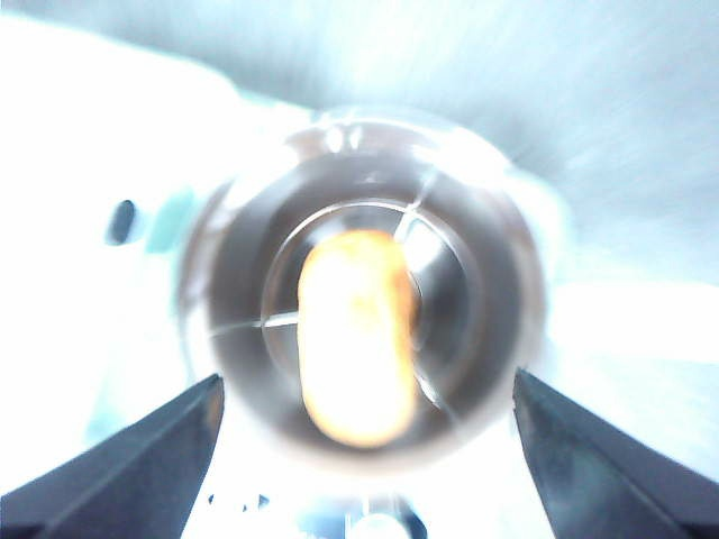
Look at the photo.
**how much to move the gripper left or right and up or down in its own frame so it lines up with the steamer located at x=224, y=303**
Move the gripper 6.8cm left and 2.9cm down.

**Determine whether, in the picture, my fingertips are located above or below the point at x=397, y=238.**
The fingertips appear below the point at x=397, y=238 in the picture.

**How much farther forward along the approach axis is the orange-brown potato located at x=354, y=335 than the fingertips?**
It's 8.6cm.

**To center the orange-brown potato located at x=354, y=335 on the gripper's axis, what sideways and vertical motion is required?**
Move the gripper 0.7cm left and 3.2cm down.

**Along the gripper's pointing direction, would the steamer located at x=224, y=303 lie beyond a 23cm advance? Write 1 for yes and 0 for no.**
0

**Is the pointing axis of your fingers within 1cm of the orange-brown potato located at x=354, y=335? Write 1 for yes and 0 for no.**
0

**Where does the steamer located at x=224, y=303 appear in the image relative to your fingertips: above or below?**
The steamer located at x=224, y=303 appears above the fingertips in the image.

